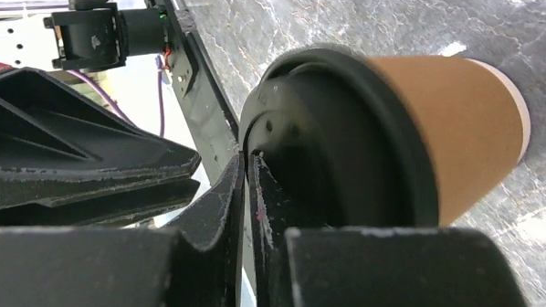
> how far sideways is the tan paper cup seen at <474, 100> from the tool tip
80 millimeters right.
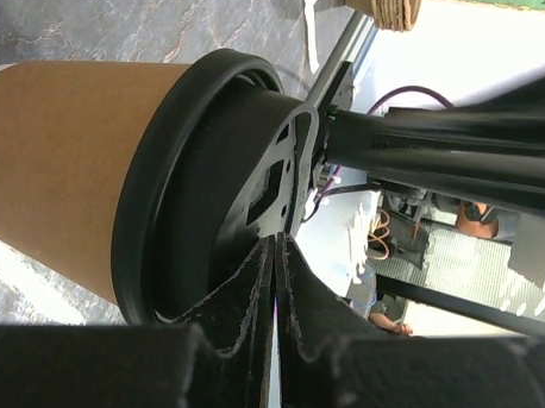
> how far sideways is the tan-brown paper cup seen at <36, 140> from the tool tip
62 millimeters left.
